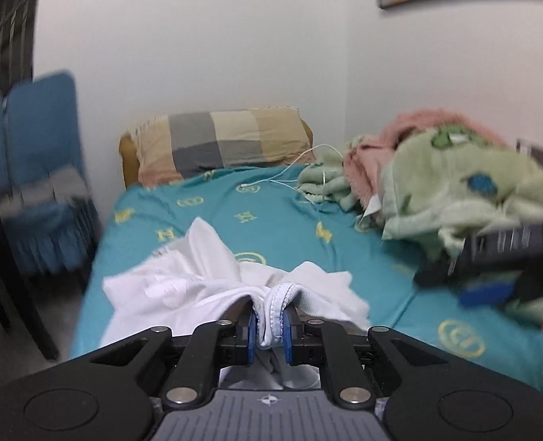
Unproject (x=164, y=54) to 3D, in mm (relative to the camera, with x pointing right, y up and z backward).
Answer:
(-473, 745, -1111)

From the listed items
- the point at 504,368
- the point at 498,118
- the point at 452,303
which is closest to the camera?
the point at 504,368

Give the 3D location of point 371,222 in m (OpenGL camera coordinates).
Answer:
(0.245, -0.004, -0.697)

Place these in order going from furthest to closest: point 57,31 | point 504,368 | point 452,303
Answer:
1. point 57,31
2. point 452,303
3. point 504,368

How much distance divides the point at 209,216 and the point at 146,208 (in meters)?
0.200

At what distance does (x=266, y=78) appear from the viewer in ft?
4.292

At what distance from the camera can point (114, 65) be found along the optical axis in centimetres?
105.0

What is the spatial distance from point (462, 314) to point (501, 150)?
330 millimetres

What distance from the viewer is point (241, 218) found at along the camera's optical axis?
0.698 meters

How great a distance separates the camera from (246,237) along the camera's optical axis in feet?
1.992

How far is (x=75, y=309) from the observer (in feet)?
3.074

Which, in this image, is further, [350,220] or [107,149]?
[107,149]

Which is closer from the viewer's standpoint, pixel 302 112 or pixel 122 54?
pixel 122 54

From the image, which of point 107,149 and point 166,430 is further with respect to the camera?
point 107,149

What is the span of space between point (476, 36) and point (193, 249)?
3.615ft

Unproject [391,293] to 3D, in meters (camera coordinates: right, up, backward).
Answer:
(0.187, -0.112, -0.425)

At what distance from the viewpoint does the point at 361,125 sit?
56.41 inches

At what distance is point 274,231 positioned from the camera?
2.076 feet

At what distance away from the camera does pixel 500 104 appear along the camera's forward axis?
2.269ft

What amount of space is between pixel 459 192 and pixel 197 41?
1227 mm

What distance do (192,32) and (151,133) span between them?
52.6 cm

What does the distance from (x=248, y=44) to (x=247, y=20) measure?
0.430 feet

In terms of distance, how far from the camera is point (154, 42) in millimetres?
1073
